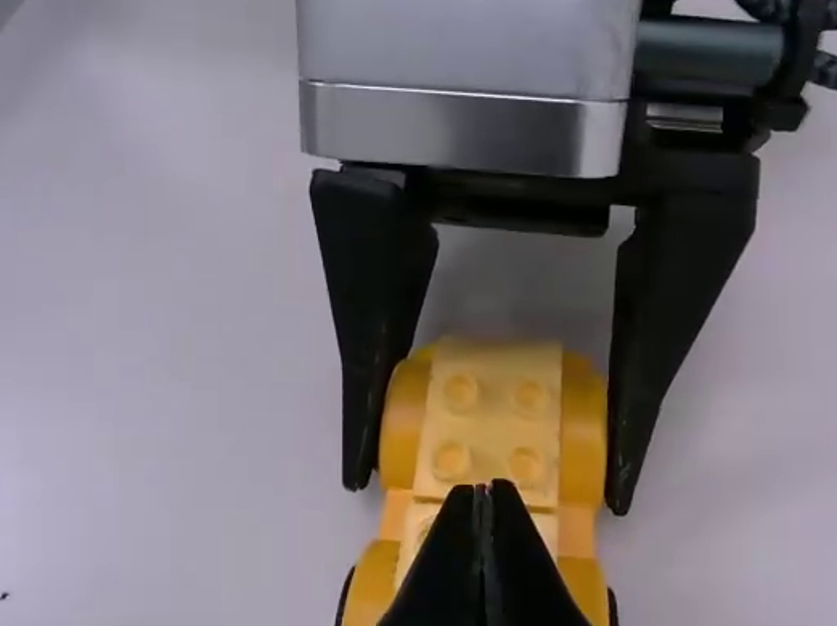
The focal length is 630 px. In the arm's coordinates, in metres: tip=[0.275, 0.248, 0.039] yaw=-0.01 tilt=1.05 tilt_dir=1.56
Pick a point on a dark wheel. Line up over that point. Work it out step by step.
Dark wheel: pixel (344, 593)
Going straight down, the gripper lands at: (491, 598)
Error right in the image ≈ -0.033 m
Error up in the image ≈ -0.002 m
Image right, in the arm's axes = (cos(yaw), sin(yaw)) = (cos(-0.01), sin(-0.01)) = (1.000, -0.010)
Image up, in the arm's axes = (-sin(yaw), cos(yaw)) = (0.010, 1.000)
Move = error right * image right + error up * image up = -0.033 * (1.000, -0.010) + (-0.002) * (0.010, 1.000) = (-0.033, -0.002) m
Target = tip + move = (0.275, 0.248) + (-0.033, -0.002) = (0.242, 0.246) m
Distance to move = sqrt((-0.033)^2 + (-0.002)^2) = 0.033 m
Lined up to begin with (within 0.02 m)? 0.033 >= 0.02, so no
